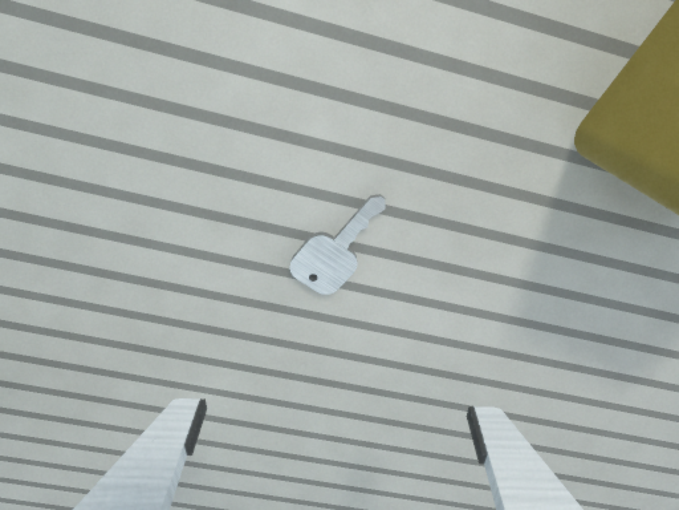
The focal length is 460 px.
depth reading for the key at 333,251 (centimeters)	20.0
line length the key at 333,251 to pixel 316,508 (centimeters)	18.5
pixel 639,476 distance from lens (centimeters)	28.0
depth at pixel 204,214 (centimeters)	19.5
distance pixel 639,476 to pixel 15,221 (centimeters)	36.1
